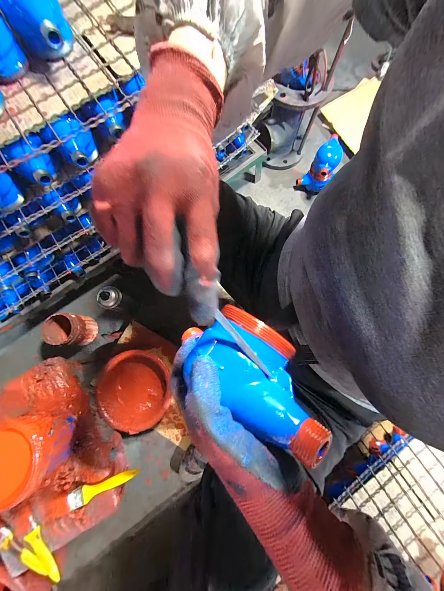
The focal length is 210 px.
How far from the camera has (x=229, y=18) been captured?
0.485 ft

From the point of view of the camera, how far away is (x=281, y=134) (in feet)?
2.438

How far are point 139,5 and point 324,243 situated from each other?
9.03 inches

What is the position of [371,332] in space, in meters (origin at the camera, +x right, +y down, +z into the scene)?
(0.111, 0.028, 0.156)

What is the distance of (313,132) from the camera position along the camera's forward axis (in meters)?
0.870

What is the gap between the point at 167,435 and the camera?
0.652m

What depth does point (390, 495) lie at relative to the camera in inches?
18.25

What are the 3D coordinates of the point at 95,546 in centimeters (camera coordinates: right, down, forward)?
(-36.7, 72.9, 60.7)

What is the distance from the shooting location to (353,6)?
15.9 centimetres

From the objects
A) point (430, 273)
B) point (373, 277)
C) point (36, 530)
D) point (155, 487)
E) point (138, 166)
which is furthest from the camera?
point (155, 487)

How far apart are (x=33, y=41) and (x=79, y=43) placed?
75mm

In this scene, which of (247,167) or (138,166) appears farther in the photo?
(247,167)

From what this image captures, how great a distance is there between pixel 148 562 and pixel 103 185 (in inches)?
36.42

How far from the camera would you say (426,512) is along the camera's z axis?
45.6cm

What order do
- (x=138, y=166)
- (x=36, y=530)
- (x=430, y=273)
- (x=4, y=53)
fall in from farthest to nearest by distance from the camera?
1. (x=36, y=530)
2. (x=4, y=53)
3. (x=430, y=273)
4. (x=138, y=166)

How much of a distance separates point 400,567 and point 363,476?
46.1 cm

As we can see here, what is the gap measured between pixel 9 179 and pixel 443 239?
0.611 metres

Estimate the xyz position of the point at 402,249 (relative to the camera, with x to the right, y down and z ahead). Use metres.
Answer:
(0.116, -0.030, 0.135)

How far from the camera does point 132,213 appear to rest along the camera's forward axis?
120 mm

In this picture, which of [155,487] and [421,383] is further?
[155,487]

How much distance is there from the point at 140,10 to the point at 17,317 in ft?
2.554

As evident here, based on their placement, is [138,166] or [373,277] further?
[373,277]

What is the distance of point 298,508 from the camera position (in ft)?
0.435
